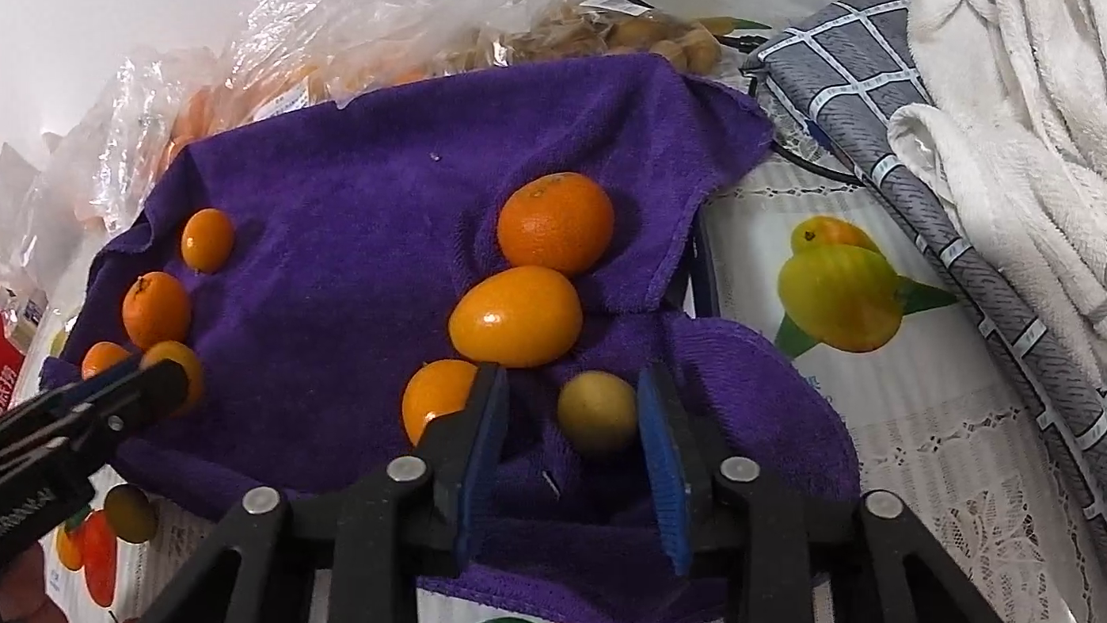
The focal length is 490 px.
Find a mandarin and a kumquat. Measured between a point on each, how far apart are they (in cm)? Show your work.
Mandarin: pixel (555, 223), depth ≈ 15.9 cm
Kumquat: pixel (517, 315), depth ≈ 14.1 cm
Offset across the image ≈ 3.0 cm
Depth offset = 15.9 − 14.1 = 1.8 cm
Straight-line distance = √(offset across the image² + depth offset²) = √(3.0² + 1.8²) = 3.5 cm
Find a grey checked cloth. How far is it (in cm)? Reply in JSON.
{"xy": [958, 254], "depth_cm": 13.2}
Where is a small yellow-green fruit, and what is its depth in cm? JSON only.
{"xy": [599, 412], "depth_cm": 12.5}
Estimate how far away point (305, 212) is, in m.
0.234
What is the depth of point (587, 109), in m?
0.213
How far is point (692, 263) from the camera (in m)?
0.150
